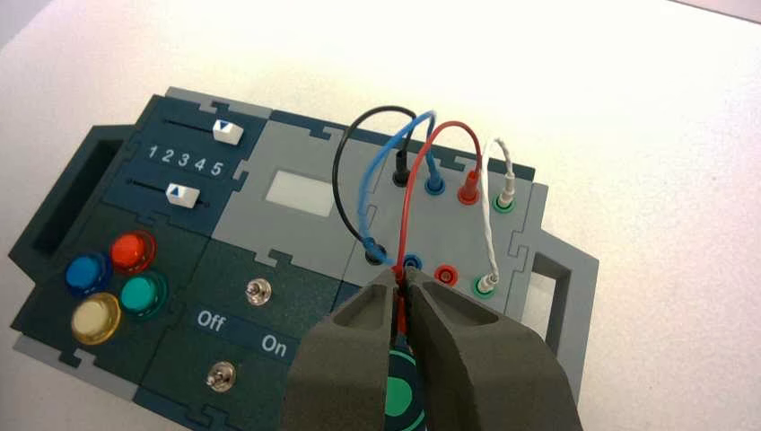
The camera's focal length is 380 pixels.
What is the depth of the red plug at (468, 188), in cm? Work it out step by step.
Physical size: about 2.2 cm
Edges: (468, 172), (468, 205)
Size in the image = 205 - 172 = 33 px
Distance from the camera = focal length * physical size / size in the image = 380 * 2.2 / 33 = 25.3 cm
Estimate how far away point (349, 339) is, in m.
0.081
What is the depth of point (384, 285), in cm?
11.6
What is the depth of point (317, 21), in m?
0.443
